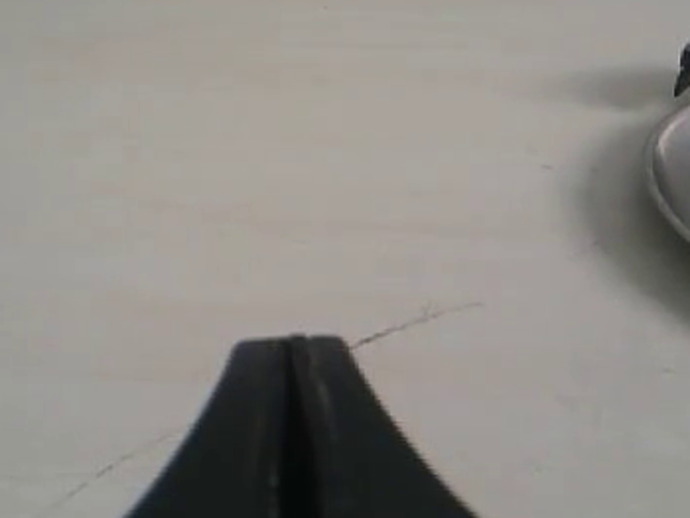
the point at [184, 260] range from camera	42.2 cm
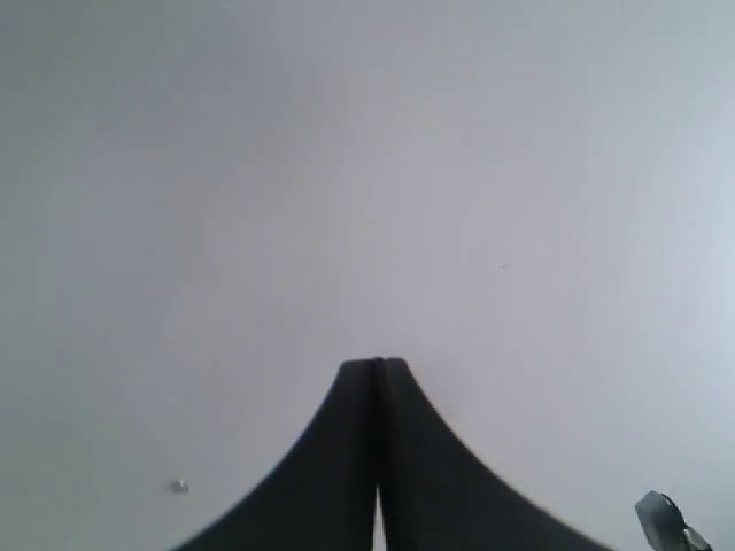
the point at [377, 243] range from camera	62.4 cm
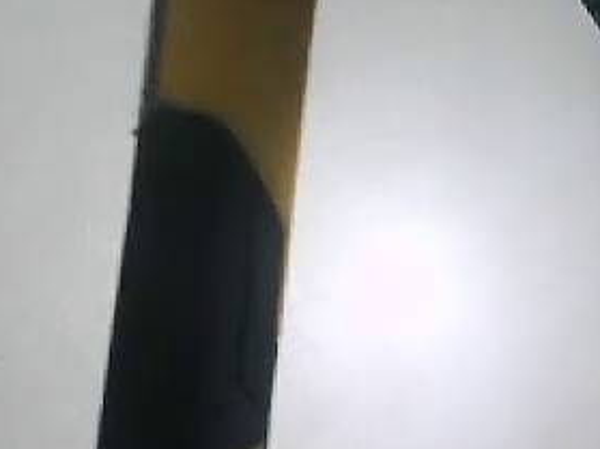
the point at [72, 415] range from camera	30.5 cm
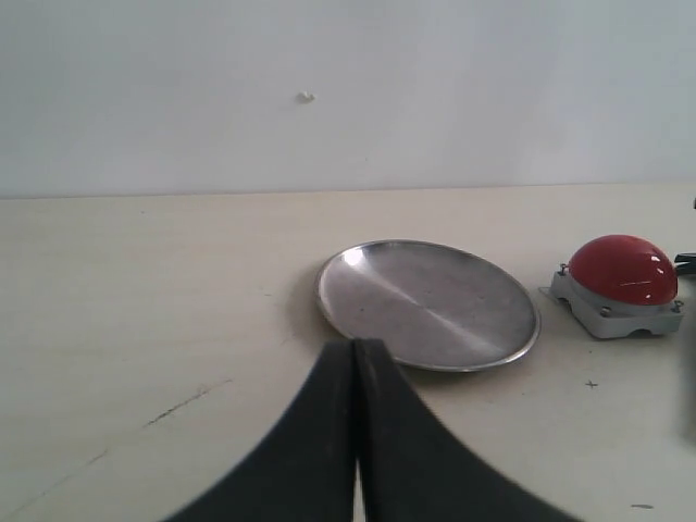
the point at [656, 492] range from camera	33.8 cm
